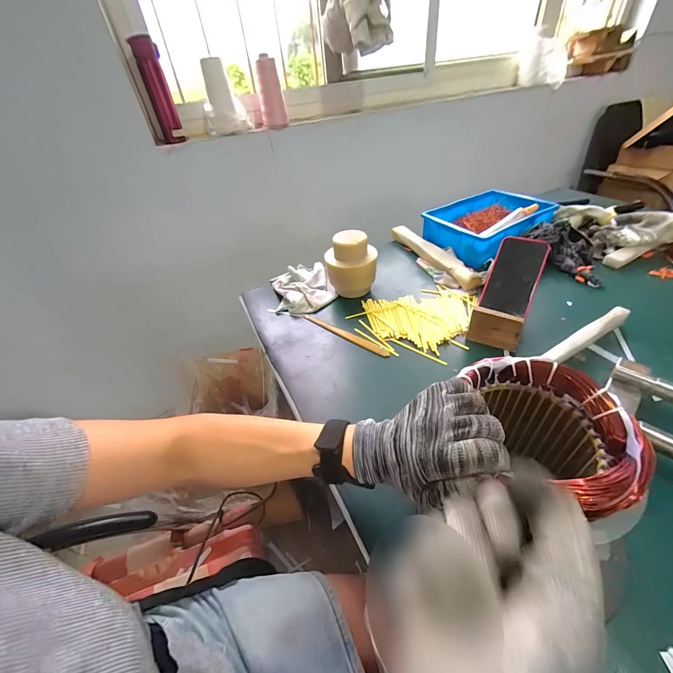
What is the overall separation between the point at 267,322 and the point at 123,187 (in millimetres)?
1328

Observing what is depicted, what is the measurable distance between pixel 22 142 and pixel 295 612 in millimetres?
1946

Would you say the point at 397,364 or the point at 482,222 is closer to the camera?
the point at 397,364

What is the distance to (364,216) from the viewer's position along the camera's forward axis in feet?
5.499

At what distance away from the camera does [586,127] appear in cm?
140.9

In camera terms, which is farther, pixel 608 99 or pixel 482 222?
pixel 608 99

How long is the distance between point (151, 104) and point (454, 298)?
0.904 m

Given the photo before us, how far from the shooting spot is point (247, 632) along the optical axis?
1.303ft

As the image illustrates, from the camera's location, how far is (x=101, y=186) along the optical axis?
4.657ft

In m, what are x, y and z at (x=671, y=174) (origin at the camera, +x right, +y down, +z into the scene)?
(1.312, -0.634, 1.214)

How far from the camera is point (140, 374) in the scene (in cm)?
67.8

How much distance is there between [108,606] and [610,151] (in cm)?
221.1

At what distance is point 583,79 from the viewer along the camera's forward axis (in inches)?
49.06

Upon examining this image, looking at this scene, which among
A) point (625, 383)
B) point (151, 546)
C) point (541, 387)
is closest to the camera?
point (541, 387)

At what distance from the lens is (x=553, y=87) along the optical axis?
1224mm

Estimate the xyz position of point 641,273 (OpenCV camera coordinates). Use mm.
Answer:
(640, -133, 651)

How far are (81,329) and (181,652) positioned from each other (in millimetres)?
560

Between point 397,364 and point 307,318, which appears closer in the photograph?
point 397,364

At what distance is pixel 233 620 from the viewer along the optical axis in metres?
0.409

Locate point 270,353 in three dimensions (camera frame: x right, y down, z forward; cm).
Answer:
(-12.4, 3.1, 57.9)

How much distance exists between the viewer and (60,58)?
952 millimetres

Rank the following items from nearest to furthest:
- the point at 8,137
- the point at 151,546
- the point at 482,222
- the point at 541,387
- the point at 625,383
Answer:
the point at 541,387
the point at 625,383
the point at 151,546
the point at 482,222
the point at 8,137

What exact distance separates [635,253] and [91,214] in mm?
2066
